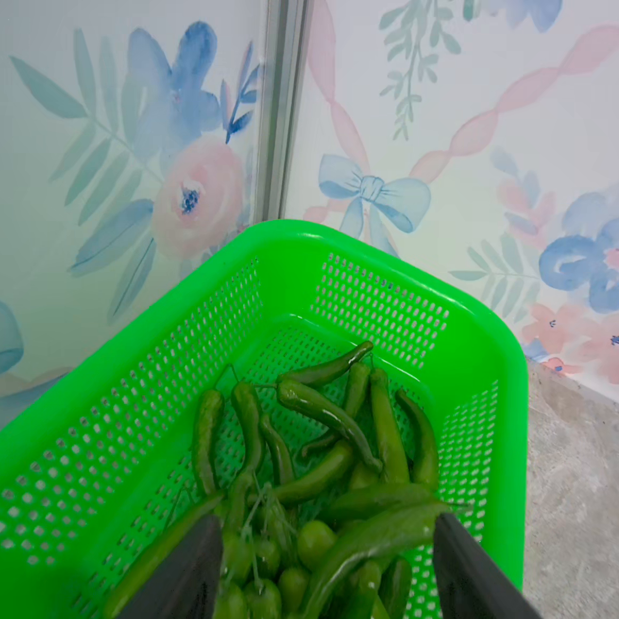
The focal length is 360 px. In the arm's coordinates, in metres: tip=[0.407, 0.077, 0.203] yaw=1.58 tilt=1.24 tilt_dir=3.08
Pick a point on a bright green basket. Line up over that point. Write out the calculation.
Bright green basket: at (8, 554)
Spot straight below the gripper: (280, 598)
Error right in the picture ≈ -0.138 m
Error up in the picture ≈ 0.017 m
Picture right, in the arm's axes = (cos(yaw), sin(yaw)) = (cos(1.58), sin(1.58)) = (-0.009, 1.000)
Picture up, in the arm's axes = (-sin(yaw), cos(yaw)) = (-1.000, -0.009)
Move = error right · picture right + error up · picture up = -0.138 · (-0.009, 1.000) + 0.017 · (-1.000, -0.009) = (-0.016, -0.138) m
New position = tip + move = (0.407, 0.077) + (-0.016, -0.138) = (0.391, -0.061) m
Distance to move = √((-0.016)² + (-0.138)²) = 0.139 m
Lined up before moving (within 0.02 m)? 0.139 ≥ 0.02, so no
